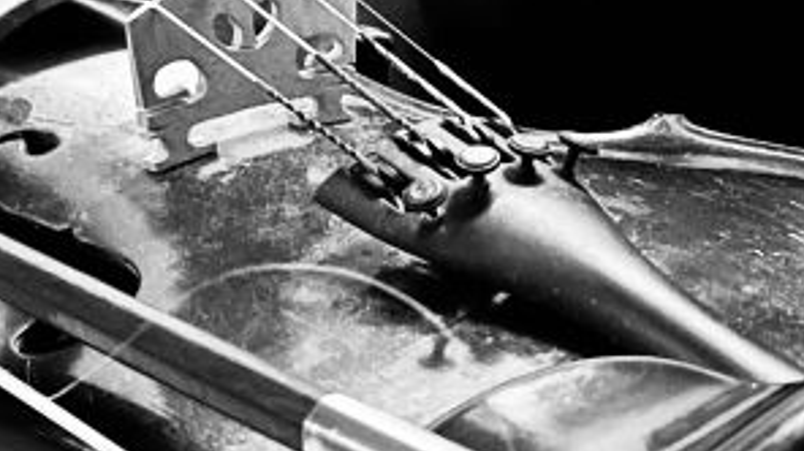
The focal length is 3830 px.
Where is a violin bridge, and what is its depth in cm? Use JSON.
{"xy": [243, 58], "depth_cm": 61.6}
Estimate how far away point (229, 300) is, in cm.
56.9
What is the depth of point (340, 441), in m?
0.463
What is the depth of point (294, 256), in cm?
57.9
